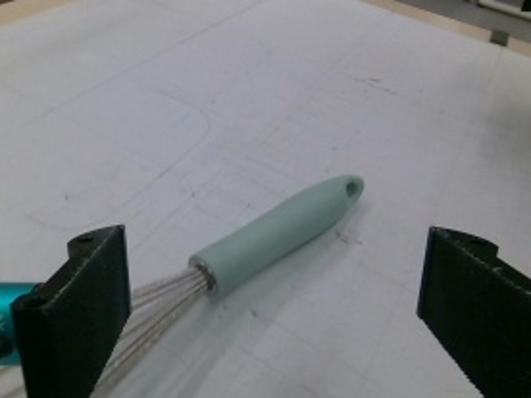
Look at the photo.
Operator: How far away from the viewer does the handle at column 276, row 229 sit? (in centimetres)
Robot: 21.0 centimetres.
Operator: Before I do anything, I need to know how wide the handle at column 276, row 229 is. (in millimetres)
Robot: 23 millimetres.
